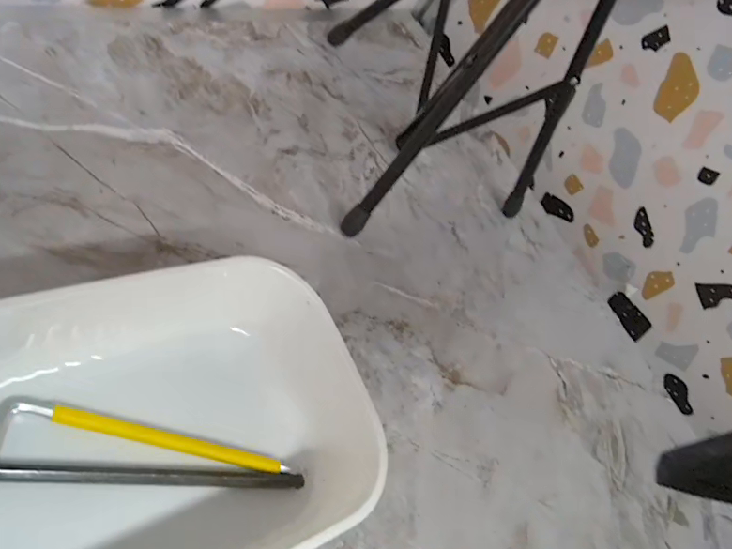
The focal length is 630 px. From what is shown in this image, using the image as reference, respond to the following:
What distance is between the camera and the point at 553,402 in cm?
57.8

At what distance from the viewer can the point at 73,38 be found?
1.555 ft

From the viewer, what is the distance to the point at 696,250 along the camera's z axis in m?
0.71

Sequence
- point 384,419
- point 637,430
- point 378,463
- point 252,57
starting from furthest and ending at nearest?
point 637,430 > point 252,57 > point 384,419 > point 378,463

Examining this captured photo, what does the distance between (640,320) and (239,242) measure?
0.52 metres

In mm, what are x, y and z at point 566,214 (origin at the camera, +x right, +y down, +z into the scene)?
(243, -66, 798)

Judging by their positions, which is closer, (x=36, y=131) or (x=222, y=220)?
(x=36, y=131)

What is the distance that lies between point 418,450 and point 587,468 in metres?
0.18

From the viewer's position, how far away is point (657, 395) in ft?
2.22

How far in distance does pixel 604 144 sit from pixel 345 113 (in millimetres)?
322

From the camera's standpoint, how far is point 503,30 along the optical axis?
46.8cm

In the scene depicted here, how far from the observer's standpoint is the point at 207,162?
19.28 inches

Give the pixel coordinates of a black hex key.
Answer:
(116, 474)

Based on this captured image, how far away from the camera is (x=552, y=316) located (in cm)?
64.1

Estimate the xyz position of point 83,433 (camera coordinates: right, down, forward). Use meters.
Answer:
(-0.158, 0.083, 0.339)

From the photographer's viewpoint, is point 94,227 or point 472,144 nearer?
point 94,227

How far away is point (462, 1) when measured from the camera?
0.82 meters

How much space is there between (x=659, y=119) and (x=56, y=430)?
0.66 m

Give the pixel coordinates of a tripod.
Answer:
(487, 41)
